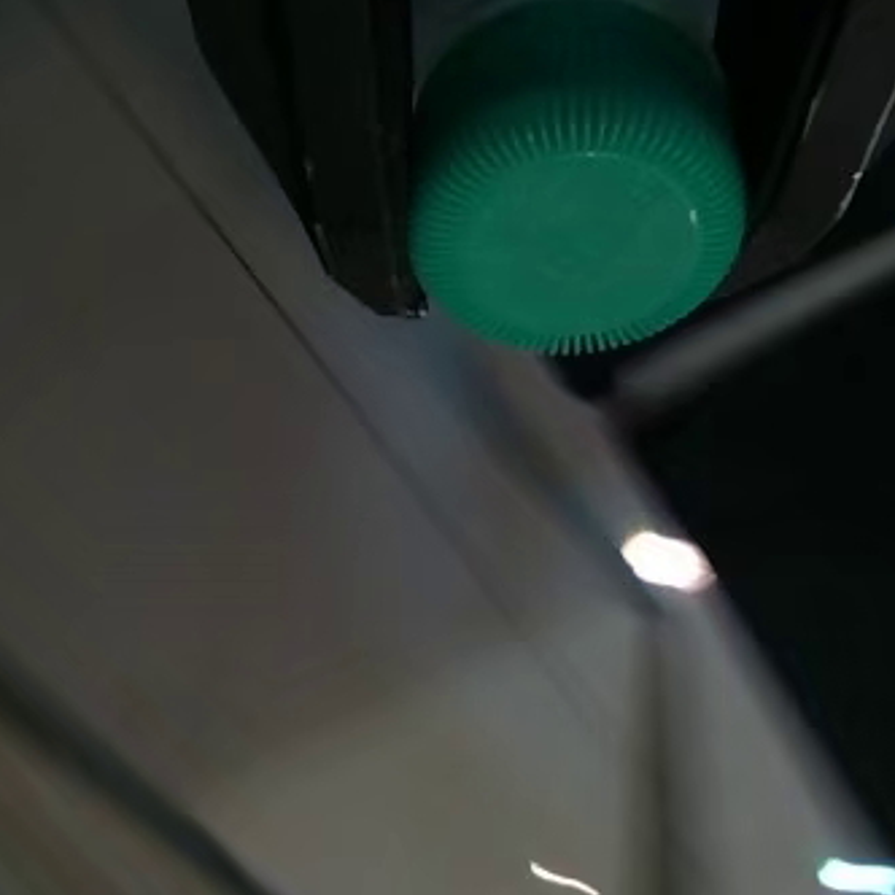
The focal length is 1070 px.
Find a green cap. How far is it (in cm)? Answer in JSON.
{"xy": [578, 176], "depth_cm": 7.4}
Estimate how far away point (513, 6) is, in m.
0.074
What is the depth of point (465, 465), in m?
0.878
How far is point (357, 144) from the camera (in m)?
0.077
